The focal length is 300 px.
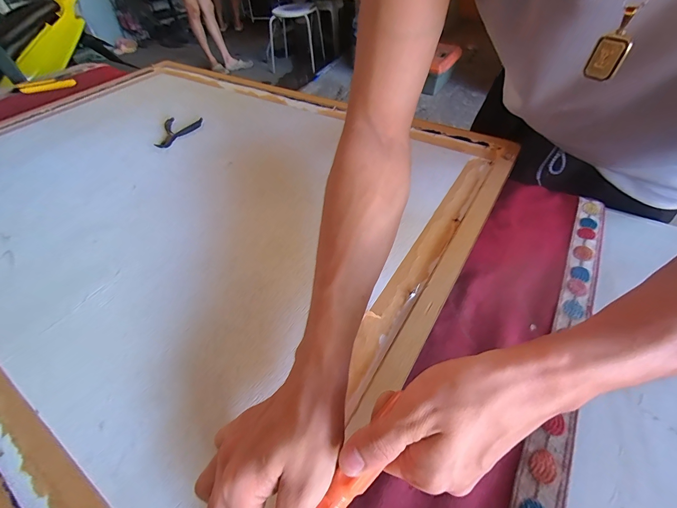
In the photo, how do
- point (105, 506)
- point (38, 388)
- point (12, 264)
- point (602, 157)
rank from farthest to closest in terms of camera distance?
1. point (12, 264)
2. point (602, 157)
3. point (38, 388)
4. point (105, 506)

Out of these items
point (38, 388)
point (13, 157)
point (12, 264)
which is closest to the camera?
point (38, 388)

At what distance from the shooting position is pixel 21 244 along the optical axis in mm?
393

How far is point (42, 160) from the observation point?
20.01 inches

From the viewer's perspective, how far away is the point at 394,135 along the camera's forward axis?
0.895ft

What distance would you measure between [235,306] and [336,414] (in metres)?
0.176

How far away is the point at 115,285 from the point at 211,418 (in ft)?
0.655

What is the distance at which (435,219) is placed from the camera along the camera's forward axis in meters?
0.404

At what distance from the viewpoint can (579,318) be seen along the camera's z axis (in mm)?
312

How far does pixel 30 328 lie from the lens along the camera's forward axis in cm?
31.4

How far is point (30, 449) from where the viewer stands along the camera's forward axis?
0.246m

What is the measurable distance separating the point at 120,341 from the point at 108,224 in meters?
0.186

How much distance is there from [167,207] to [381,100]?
0.337 metres

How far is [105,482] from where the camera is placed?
229mm

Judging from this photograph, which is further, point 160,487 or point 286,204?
point 286,204

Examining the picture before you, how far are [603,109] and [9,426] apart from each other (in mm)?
564

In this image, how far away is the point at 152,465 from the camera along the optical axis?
23.7 cm

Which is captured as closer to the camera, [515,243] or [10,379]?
[10,379]

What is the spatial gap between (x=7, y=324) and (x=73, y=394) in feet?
0.425

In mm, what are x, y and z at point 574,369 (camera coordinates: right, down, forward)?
(118, 58, 152)

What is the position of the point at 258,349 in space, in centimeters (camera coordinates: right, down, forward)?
(-7.7, 9.3, 29.4)

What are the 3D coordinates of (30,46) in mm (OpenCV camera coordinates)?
(-1434, -967, 1414)
